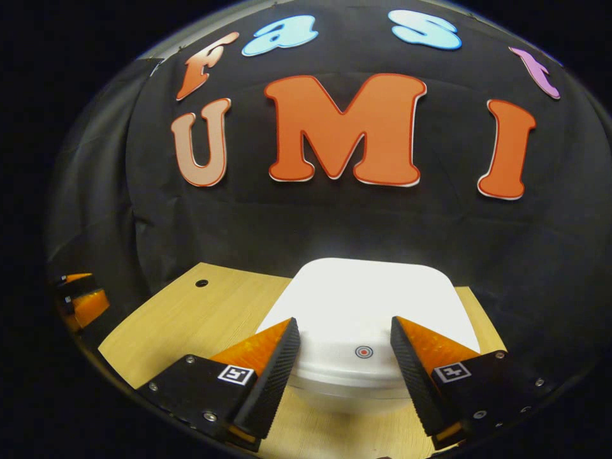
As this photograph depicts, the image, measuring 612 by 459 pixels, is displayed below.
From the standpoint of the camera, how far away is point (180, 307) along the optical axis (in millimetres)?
531

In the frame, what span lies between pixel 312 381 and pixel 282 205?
17.20 inches

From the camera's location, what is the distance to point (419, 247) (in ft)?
1.454

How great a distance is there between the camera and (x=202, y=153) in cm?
49.4

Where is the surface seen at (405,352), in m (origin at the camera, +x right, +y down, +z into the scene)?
(0.054, 0.082, 0.087)

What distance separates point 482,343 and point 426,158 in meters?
0.511

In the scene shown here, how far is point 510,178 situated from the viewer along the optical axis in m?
0.265

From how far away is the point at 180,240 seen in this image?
72.9 centimetres

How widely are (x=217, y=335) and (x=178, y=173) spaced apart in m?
0.570

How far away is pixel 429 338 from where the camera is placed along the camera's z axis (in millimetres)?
91

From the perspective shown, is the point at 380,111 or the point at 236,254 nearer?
the point at 380,111

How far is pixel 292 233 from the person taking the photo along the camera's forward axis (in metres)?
0.536

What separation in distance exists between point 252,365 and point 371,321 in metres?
0.118

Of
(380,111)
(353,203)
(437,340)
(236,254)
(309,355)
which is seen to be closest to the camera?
(437,340)

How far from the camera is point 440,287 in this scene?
7.46 inches

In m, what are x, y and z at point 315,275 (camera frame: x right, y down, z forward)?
(0.010, 0.063, 0.241)

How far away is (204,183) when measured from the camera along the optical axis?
21.45 inches

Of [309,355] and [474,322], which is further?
[474,322]

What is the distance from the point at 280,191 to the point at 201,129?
13.02 inches

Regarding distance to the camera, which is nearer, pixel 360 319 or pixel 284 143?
pixel 360 319

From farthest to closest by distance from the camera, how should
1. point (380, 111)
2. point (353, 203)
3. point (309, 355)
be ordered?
point (353, 203) > point (380, 111) > point (309, 355)

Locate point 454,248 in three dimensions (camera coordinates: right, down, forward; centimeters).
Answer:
(37.1, 5.5, 41.3)

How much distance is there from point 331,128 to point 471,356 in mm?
422
